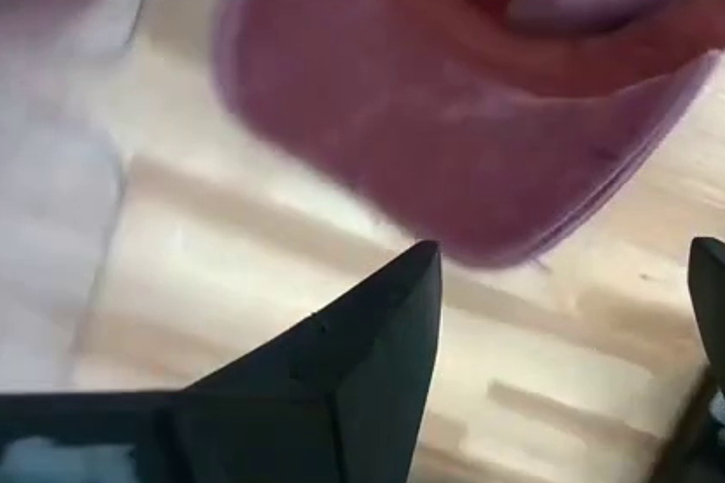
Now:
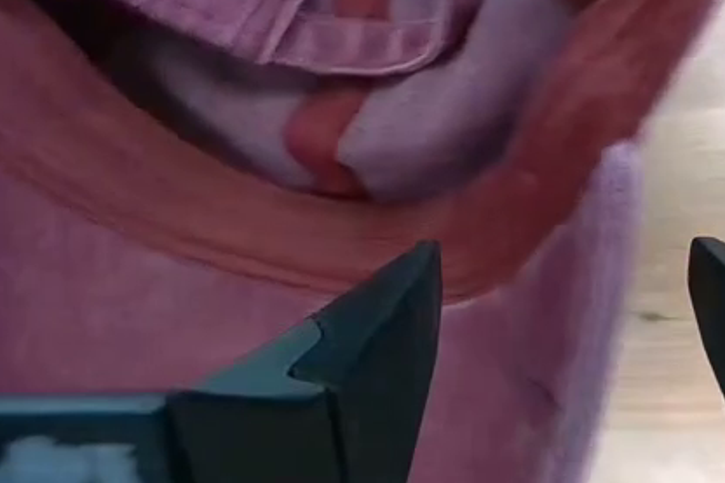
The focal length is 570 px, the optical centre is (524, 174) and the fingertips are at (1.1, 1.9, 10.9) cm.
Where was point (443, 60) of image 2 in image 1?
out of view
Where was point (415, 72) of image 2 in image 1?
out of view
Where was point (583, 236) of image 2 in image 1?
[674, 84]
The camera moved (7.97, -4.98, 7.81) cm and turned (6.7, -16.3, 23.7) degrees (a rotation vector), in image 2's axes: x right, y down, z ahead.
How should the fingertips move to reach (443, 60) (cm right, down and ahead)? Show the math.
Match in image 1: out of view, so can't triangulate
Estimated depth ≈ 14.0 cm
Right of the camera = (x - centre x) × depth / focal length = (443 - 524) × 14.0 / 570 = -2.0 cm
Down from the camera = (y - centre y) × depth / focal length = (60 - 174) × 14.0 / 570 = -2.8 cm
Offset = (right, down, depth) - fingertips = (-2.0, -2.8, 14.0) - (1.1, 1.9, 10.9) = (-3.1, -4.7, 3.1) cm
Between the fingers? no
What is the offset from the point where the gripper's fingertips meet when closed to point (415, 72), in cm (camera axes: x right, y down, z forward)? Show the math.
Match in image 1: out of view, so can't triangulate
Estimated depth ≈ 14.1 cm
Right of the camera = (x - centre x) × depth / focal length = (415 - 524) × 14.1 / 570 = -2.7 cm
Down from the camera = (y - centre y) × depth / focal length = (72 - 174) × 14.1 / 570 = -2.5 cm
Offset = (right, down, depth) - fingertips = (-2.7, -2.5, 14.1) - (1.1, 1.9, 10.9) = (-3.8, -4.4, 3.2) cm
Between the fingers? no
